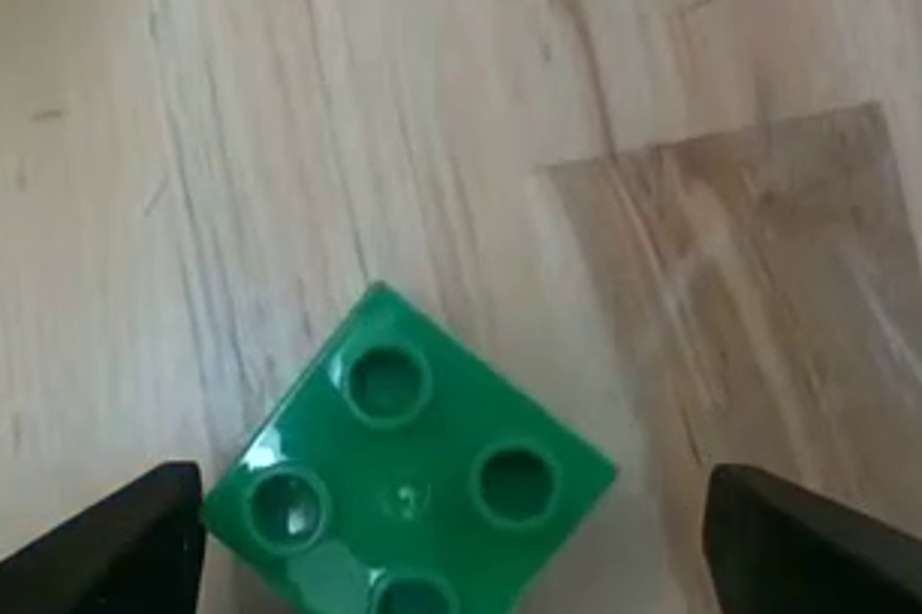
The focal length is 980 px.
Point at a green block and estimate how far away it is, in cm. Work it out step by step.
Pixel: (405, 495)
Edge pixels: (283, 401), (523, 589)
Apparent span = sqrt((523 - 283)^2 + (589 - 401)^2) = 305 px
Actual span: about 3.0 cm
Distance from the camera = focal length * actual span / apparent span = 980 * 3.0 / 305 = 9.6 cm
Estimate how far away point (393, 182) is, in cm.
12.0
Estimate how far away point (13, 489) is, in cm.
12.3
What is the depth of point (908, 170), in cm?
11.4
